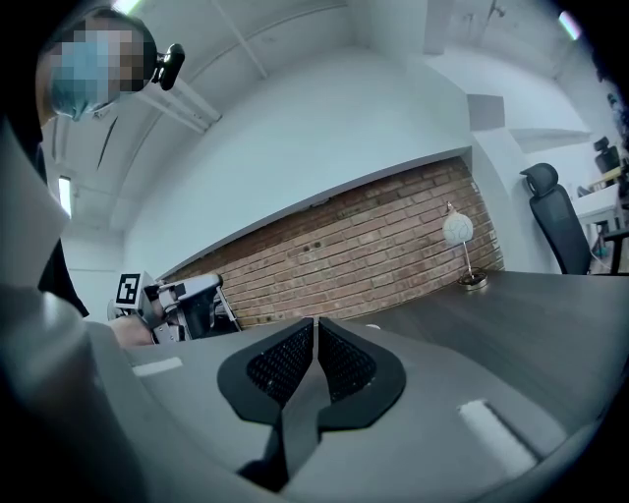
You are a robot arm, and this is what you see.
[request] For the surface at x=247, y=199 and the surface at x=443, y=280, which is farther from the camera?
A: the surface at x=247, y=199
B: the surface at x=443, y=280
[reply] A
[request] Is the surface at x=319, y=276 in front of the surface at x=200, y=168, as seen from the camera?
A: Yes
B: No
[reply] A
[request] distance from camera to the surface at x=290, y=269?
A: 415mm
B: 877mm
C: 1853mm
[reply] B
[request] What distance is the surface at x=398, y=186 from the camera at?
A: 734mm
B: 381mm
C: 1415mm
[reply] A
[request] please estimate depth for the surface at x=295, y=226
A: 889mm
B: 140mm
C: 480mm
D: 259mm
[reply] A
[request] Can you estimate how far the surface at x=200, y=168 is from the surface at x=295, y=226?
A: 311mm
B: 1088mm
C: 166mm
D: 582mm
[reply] B
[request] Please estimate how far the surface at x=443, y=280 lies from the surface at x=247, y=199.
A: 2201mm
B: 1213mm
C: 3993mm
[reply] B
